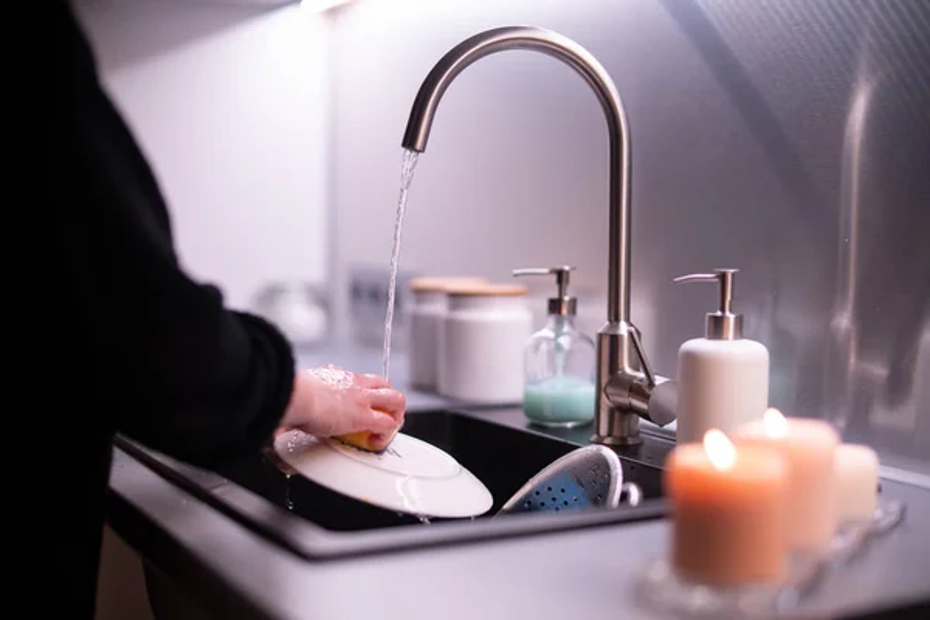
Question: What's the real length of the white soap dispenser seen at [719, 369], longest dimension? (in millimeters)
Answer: 154 millimeters

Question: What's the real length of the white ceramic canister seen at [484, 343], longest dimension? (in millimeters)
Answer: 140 millimeters

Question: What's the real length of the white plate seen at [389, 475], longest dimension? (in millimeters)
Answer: 195 millimeters

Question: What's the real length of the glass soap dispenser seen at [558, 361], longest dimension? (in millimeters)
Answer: 178 millimeters

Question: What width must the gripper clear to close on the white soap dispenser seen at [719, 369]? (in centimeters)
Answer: 8 centimeters

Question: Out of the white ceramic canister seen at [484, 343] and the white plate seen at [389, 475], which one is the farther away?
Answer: the white ceramic canister

